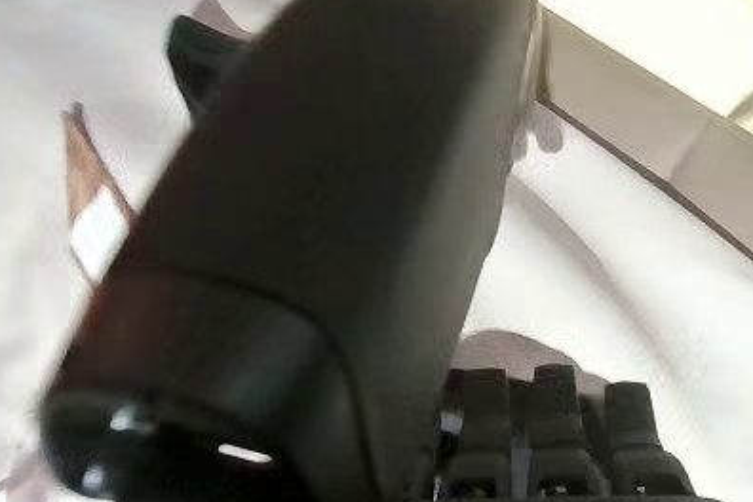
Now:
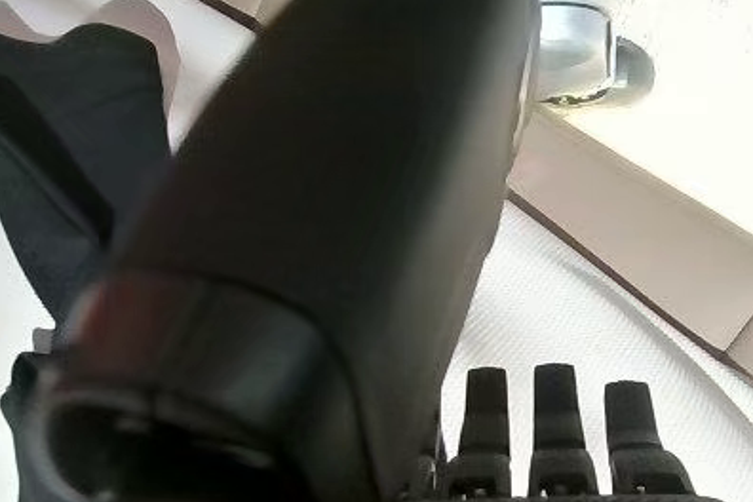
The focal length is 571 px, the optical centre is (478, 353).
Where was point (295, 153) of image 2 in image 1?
on the gripper
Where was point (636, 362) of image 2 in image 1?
out of view
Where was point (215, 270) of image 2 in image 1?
on the gripper
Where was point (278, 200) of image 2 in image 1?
on the gripper
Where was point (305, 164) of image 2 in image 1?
on the gripper
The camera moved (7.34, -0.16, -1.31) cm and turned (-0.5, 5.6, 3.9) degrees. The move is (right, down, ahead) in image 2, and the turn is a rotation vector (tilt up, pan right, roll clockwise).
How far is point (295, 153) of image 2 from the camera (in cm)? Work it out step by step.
Match in image 1: it moves with the camera, so can't triangulate
Estimated depth: about 5.9 cm
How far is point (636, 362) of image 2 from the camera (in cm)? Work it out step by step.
Match in image 1: out of view, so can't triangulate
Estimated depth: about 42.3 cm
